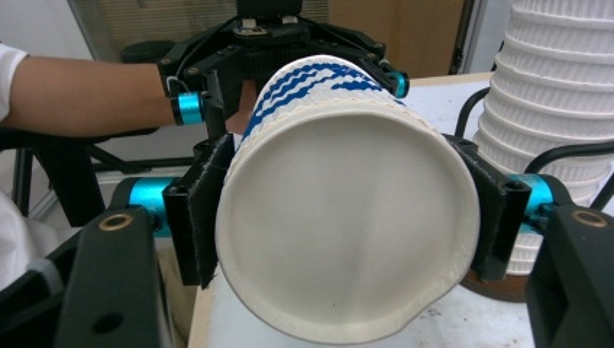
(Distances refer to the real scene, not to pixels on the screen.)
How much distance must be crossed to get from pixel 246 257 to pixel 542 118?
176 mm

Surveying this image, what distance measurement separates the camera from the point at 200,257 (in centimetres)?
8.0

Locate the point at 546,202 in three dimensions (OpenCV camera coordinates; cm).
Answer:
(5.7, 0.7, 7.5)

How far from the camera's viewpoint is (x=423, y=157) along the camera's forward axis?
2.85 inches

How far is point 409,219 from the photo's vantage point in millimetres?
78

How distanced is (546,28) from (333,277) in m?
0.17

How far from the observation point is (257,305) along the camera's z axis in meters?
0.09

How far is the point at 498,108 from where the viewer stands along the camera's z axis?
191 millimetres

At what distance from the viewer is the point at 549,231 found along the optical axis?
0.223 ft

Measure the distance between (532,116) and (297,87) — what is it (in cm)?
15.4

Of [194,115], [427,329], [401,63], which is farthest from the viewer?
[401,63]

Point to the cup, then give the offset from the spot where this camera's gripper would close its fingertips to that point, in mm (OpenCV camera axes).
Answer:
(348,239), offset (2, 10, -33)

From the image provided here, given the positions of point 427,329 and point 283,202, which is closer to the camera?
point 283,202

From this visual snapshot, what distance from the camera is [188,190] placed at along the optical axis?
0.243ft

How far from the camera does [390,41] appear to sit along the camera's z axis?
5.982ft

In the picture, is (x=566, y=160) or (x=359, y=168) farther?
(x=566, y=160)

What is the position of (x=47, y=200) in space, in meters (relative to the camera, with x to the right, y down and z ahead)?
(-0.955, 0.101, 1.147)

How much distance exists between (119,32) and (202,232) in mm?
2194
